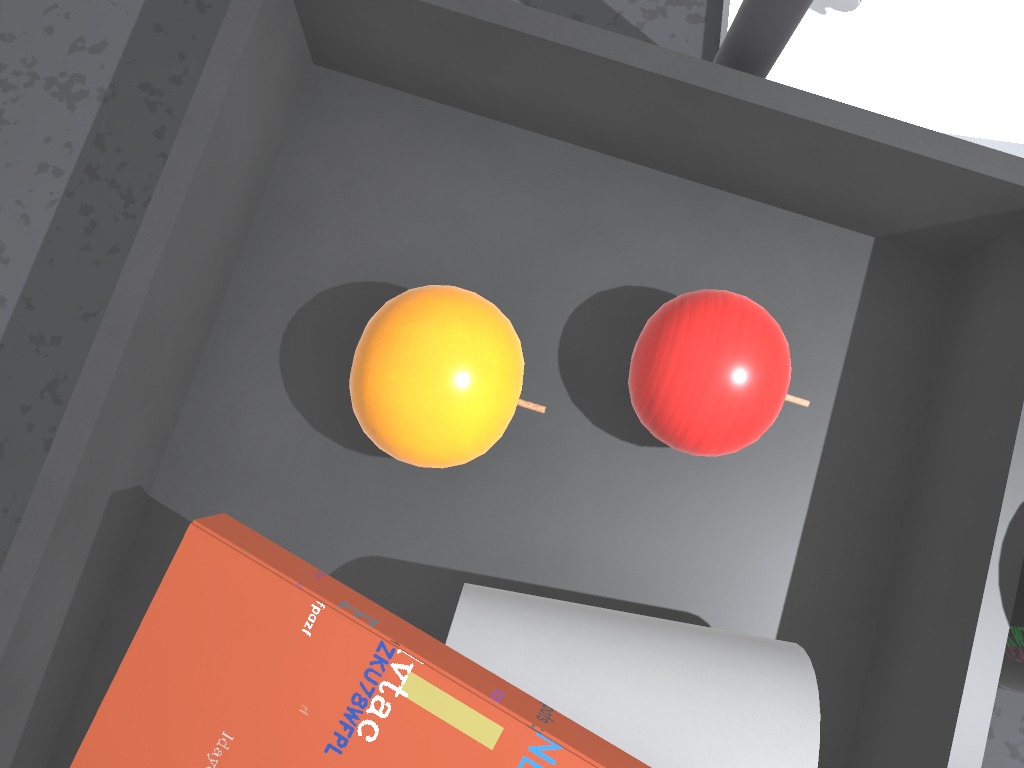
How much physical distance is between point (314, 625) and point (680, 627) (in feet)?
0.386

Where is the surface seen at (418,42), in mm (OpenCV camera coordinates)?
(-35, -127, 356)

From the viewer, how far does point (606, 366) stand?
38.2cm

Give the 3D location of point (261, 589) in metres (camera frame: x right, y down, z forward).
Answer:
(-0.071, 0.058, 0.272)

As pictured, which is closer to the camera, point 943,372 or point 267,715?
point 267,715

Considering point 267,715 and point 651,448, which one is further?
point 651,448

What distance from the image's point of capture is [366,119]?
1.300ft

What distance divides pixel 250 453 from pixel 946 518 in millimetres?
257

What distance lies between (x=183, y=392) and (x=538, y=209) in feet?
0.517

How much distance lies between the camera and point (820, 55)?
40.0cm

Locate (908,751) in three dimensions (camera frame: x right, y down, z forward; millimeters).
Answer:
(130, 121, 316)

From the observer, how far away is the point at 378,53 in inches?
14.71

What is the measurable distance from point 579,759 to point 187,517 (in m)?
0.185

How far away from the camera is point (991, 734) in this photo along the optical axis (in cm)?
36.6

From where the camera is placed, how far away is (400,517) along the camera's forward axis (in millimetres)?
368

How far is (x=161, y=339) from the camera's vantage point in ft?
1.081

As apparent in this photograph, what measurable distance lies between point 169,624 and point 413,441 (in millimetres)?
94

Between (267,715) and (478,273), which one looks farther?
(478,273)

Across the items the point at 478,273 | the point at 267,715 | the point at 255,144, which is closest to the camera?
the point at 267,715

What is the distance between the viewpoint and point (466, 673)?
26.8 centimetres

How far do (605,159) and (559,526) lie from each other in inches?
5.98

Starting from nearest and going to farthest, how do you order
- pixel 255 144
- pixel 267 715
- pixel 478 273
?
pixel 267 715 < pixel 255 144 < pixel 478 273

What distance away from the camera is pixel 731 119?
341mm
